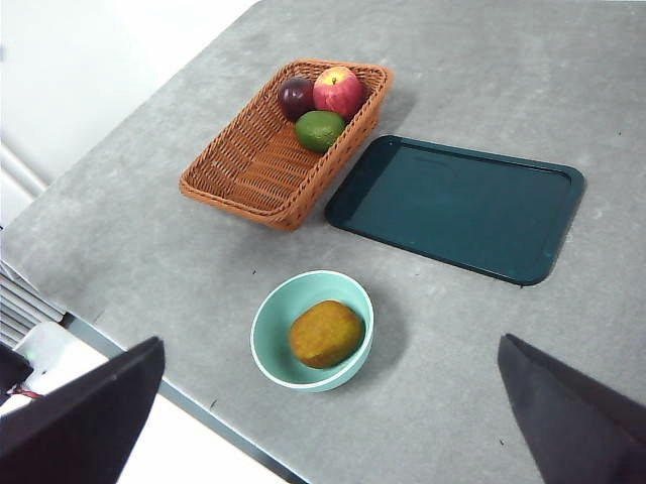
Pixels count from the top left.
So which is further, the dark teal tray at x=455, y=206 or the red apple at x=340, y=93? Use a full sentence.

Depth comparison of the dark teal tray at x=455, y=206 and the red apple at x=340, y=93: the farther is the red apple.

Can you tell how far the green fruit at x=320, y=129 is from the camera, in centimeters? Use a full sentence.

The green fruit at x=320, y=129 appears at a camera distance of 59.1 cm.

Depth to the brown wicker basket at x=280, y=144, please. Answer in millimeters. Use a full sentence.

The depth of the brown wicker basket at x=280, y=144 is 673 mm.

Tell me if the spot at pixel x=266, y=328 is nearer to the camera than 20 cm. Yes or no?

No

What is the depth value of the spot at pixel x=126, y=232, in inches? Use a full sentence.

The spot at pixel x=126, y=232 sits 26.1 in from the camera.

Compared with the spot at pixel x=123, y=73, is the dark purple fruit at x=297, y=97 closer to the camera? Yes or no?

Yes

